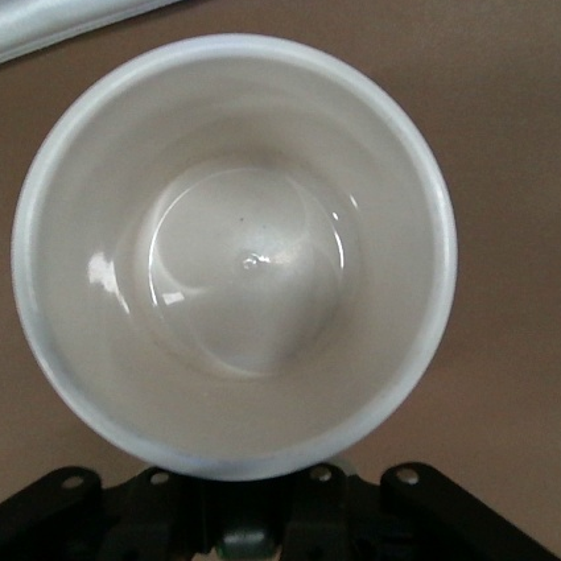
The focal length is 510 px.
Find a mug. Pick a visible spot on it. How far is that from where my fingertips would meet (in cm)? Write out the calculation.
Where the fingertips would meet: pixel (254, 432), depth ≈ 16.4 cm
Mug: pixel (234, 252), depth ≈ 17.8 cm
Forward = object depth - fingertip depth = 17.8 - 16.4 = 1.4 cm
Right of the fingertips ≈ -0.8 cm
Down from the fingertips ≈ -5.7 cm
Total distance = sqrt(forward^2 + right^2 + down^2) = sqrt(1.4^2 + (-0.8)^2 + (-5.7)^2) = 5.9 cm
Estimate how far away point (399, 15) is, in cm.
20.3
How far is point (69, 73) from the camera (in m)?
0.215
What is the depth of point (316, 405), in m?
0.138
